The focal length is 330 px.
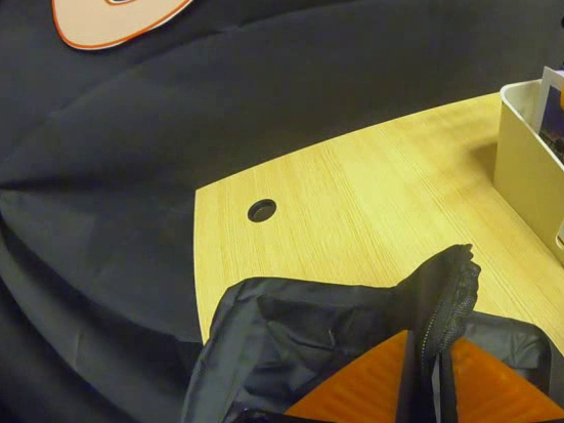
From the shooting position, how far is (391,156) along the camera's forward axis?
57.0 cm

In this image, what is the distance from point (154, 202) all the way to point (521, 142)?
706mm

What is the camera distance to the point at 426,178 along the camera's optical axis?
0.51m

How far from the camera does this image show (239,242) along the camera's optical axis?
1.834 ft

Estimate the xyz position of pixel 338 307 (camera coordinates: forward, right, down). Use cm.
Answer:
(35.8, 5.8, 12.5)

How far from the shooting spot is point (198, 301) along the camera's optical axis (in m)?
0.51

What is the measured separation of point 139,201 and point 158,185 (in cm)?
6.8

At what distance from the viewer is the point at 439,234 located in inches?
16.84

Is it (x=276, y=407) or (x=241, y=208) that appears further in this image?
(x=241, y=208)

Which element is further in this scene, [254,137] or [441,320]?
[254,137]

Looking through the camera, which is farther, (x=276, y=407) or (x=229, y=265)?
(x=229, y=265)

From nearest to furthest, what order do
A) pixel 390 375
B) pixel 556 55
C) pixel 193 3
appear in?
pixel 390 375 → pixel 193 3 → pixel 556 55

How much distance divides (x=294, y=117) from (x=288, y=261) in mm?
299

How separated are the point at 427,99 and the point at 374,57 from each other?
0.17 meters

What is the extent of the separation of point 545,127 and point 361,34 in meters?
0.34

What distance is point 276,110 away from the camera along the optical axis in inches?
22.65

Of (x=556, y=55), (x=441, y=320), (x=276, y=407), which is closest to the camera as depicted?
(x=441, y=320)

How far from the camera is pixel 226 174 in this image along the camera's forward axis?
68.4 centimetres

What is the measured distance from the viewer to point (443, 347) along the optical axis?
0.11 m

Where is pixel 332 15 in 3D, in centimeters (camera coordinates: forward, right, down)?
(42.9, 4.4, -34.4)

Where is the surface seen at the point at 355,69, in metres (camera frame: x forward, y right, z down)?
(0.518, 0.109, -0.283)

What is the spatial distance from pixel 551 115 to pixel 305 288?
0.40 meters

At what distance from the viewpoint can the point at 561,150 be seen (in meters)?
0.28
